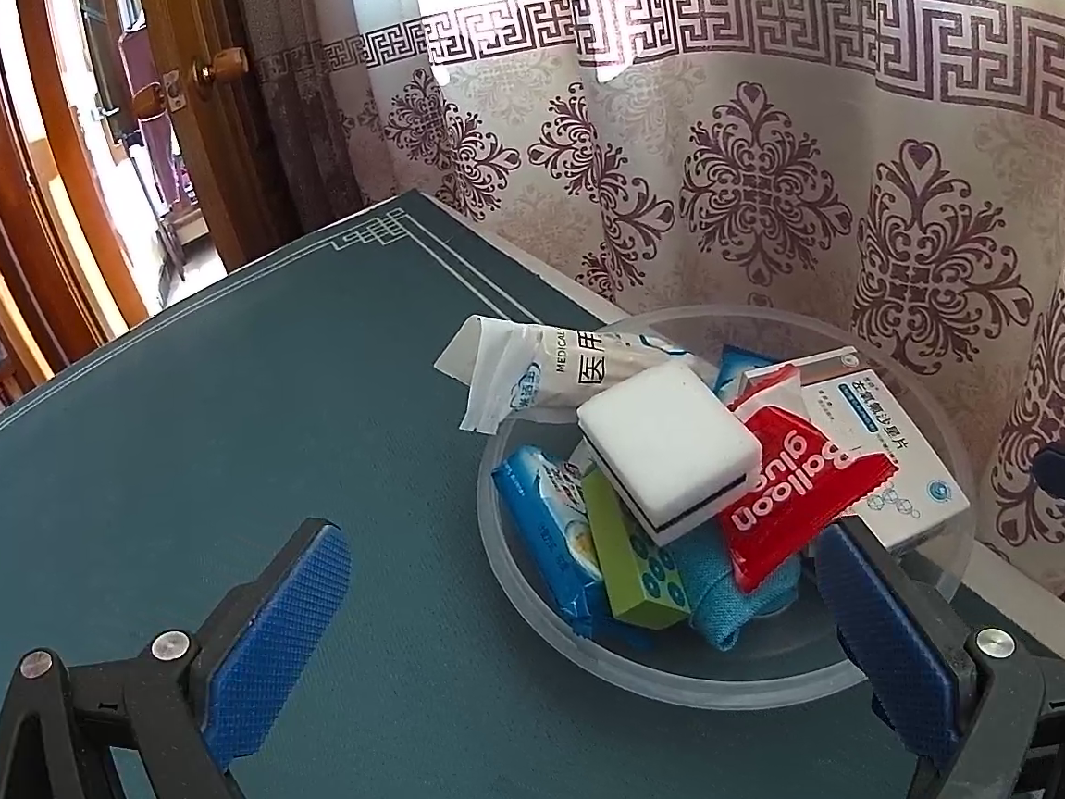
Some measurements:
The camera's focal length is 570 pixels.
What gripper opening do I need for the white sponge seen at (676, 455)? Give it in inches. Just about 2 inches.
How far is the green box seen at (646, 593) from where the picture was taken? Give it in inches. Roughly 7 inches.
